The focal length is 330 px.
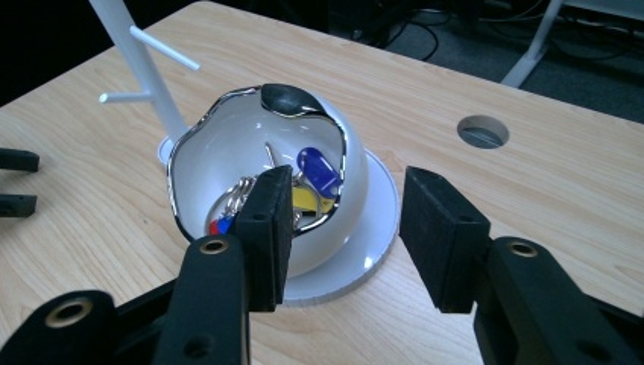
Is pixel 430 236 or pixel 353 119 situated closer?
pixel 430 236

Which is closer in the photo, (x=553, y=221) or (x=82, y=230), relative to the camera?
(x=553, y=221)

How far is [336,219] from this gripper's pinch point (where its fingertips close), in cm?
7.4

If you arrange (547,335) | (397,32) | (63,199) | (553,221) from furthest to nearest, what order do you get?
(397,32)
(63,199)
(553,221)
(547,335)

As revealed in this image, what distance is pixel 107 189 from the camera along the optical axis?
33.2 centimetres

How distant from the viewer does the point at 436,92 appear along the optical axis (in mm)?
378

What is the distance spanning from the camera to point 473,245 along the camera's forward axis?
2.93 inches

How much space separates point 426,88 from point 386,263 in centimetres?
22.4

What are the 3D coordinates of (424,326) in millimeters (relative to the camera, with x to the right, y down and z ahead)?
(71, 99, 226)

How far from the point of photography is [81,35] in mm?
880

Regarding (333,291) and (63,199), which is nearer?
(333,291)

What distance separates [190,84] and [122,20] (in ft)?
0.662

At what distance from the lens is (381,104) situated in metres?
0.373

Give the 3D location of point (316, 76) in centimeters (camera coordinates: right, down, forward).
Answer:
(-0.6, -13.3, 41.8)

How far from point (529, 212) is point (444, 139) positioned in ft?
0.337

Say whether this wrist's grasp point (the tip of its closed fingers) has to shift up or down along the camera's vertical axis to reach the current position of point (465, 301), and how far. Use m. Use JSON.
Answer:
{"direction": "down", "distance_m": 0.023}

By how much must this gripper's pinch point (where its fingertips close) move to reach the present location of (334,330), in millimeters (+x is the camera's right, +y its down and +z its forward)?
(1, 97, 117)

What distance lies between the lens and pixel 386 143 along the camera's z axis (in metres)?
0.335

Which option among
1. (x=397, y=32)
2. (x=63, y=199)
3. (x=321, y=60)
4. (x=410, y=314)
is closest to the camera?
(x=410, y=314)

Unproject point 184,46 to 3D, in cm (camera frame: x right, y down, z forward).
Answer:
(-20.7, -20.6, 49.8)

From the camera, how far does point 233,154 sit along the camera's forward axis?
269 millimetres

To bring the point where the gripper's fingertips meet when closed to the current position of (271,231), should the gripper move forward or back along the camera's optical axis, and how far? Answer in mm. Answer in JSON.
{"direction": "back", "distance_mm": 37}

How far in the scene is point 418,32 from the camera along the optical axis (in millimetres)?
1658

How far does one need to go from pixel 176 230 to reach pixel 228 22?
385 mm

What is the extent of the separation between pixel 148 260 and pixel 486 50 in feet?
5.513

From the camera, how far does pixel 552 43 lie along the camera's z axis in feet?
4.959

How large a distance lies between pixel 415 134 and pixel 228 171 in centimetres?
19.0
